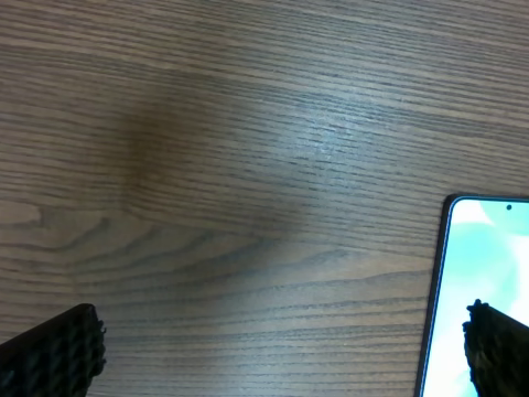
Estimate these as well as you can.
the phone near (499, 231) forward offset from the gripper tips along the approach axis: 0.120 m
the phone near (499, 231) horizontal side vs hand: Right
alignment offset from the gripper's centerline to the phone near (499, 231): 0.141 m to the right, 0.043 m down
